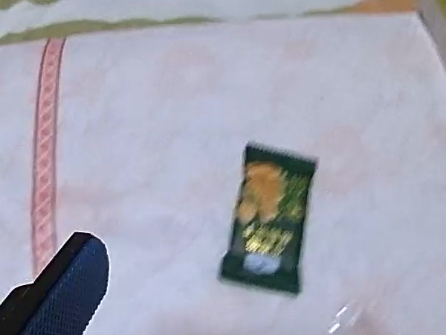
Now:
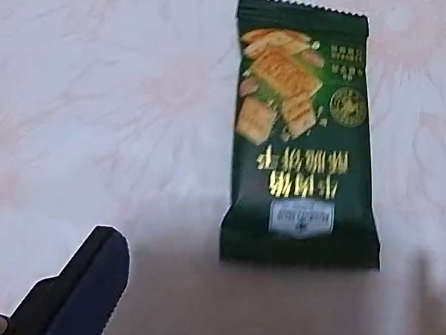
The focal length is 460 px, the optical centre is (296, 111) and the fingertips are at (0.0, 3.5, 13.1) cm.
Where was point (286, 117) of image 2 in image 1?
[261, 212]
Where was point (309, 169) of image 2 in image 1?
[268, 240]
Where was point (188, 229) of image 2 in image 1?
[204, 260]
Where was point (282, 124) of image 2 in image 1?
[259, 215]
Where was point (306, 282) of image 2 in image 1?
[259, 295]
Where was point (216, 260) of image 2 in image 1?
[216, 278]
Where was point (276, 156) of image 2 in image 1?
[252, 231]
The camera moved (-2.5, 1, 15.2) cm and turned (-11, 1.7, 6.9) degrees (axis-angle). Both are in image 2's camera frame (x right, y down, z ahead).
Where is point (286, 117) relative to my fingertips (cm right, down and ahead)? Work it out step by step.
In image 1: (261, 212)
Lens distortion: small
Corrected for the turn = (261, 212) rotated by (11, -1.7, -6.9) degrees = (255, 127)
Shift in x = 255 - 286 = -31 px
Pixels from centre = 255 - 296 = -41 px
Depth = (focal length · move right - pixels from centre · move ahead) / shift = (460 · (-2.5) - (-41) · 15.2) / (-31) = (-1150 - (-623.2)) / (-31) = -526.8 / (-31) = 17.0 cm
Right of the camera = (x - centre x) · depth / focal length = (286 - 296) · 17.0 / 460 = -0.4 cm
Down from the camera = (y - centre y) · depth / focal length = (117 - 111) · 17.0 / 460 = 0.2 cm
From the fingertips = (right, down, depth) - fingertips = (-0.4, 0.2, 17.0) - (0.0, 3.5, 13.1) = (-0.4, -3.3, 3.9) cm
Would the fingertips close on that exact spot? no
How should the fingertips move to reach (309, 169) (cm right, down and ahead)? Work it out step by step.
In image 1: (268, 240)
Lens distortion: small
Corrected for the turn = (268, 240) rotated by (11, -1.7, -6.9) degrees = (265, 152)
Shift in x = 265 - 309 = -44 px
Pixels from centre = 265 - 296 = -31 px
Depth = (focal length · move right - pixels from centre · move ahead) / shift = (460 · (-2.5) - (-31) · 15.2) / (-44) = (-1150 - (-471.2)) / (-44) = -678.8 / (-44) = 15.4 cm
Right of the camera = (x - centre x) · depth / focal length = (309 - 296) · 15.4 / 460 = 0.4 cm
Down from the camera = (y - centre y) · depth / focal length = (169 - 111) · 15.4 / 460 = 1.9 cm
From the fingertips = (right, down, depth) - fingertips = (0.4, 1.9, 15.4) - (0.0, 3.5, 13.1) = (0.4, -1.6, 2.3) cm
Would the fingertips close on that exact spot? no
